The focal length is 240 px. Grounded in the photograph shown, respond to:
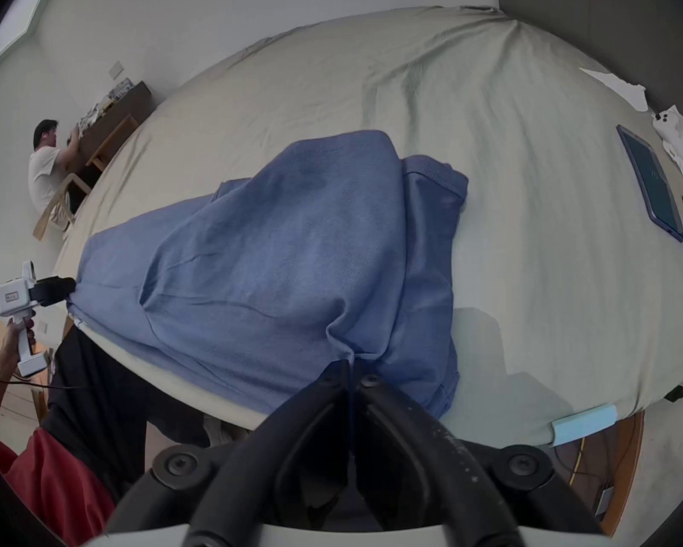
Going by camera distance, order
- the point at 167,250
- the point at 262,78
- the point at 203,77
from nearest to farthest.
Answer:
the point at 167,250 < the point at 262,78 < the point at 203,77

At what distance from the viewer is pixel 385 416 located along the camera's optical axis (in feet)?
0.222

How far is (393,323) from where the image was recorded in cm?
12.2

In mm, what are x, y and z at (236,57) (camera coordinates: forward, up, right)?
(811, 1061, -548)

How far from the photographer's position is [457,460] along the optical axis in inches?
1.75

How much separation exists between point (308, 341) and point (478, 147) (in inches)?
8.16

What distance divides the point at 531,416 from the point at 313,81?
1.590 feet

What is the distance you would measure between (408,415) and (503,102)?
1.030 feet

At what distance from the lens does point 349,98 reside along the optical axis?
0.844 feet

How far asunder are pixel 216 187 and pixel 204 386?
0.212 metres

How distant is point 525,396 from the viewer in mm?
98

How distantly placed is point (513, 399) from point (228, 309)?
0.190m

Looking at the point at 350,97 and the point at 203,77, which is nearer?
the point at 350,97

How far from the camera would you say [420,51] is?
0.294m

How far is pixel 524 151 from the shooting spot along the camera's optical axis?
156 millimetres

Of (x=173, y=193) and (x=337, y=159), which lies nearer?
(x=337, y=159)

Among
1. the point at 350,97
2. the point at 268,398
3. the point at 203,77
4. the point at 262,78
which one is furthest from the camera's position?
the point at 203,77

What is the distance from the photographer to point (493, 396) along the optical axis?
4.16 inches

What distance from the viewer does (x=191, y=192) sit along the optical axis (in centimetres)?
26.7

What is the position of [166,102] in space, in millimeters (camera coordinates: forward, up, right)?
(896, 927, -1007)

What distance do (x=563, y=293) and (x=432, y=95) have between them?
251 millimetres

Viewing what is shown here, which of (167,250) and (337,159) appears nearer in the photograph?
(337,159)

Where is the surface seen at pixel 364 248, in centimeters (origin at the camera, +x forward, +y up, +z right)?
(13.2, 1.4, 1.3)
